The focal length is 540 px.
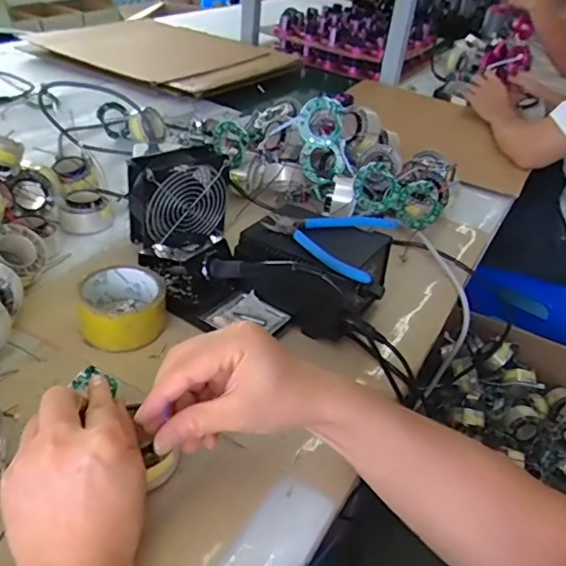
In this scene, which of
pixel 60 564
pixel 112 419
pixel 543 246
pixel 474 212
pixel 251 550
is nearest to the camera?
pixel 60 564

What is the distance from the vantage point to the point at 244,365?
14.87 inches

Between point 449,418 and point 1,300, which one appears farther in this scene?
point 449,418

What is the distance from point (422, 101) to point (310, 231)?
2.888ft

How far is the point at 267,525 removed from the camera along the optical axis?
409mm

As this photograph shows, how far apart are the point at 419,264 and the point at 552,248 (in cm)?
61.1

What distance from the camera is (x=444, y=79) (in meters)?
1.445

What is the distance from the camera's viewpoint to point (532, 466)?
94.4 centimetres

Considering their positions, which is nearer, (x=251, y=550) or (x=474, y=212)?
(x=251, y=550)

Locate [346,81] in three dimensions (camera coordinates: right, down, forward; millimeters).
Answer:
(181, -574, 1536)

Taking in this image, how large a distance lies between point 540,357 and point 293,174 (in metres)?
0.697

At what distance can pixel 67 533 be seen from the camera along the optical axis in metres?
0.319

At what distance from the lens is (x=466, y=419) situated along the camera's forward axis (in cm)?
99.8

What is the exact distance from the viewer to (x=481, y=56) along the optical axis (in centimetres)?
156.5

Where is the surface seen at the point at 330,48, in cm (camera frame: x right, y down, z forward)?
(13.6, -67.1, 154.5)

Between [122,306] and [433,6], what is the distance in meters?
2.073

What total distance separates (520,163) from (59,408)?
0.971 meters

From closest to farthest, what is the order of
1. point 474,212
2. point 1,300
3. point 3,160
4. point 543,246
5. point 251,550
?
point 251,550 < point 1,300 < point 3,160 < point 474,212 < point 543,246

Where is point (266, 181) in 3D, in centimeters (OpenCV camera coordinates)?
(-2.5, -15.3, 81.5)

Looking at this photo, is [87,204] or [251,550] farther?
[87,204]

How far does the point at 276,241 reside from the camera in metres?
0.573

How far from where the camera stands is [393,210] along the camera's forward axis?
0.750 m

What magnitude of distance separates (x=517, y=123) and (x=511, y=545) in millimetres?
904
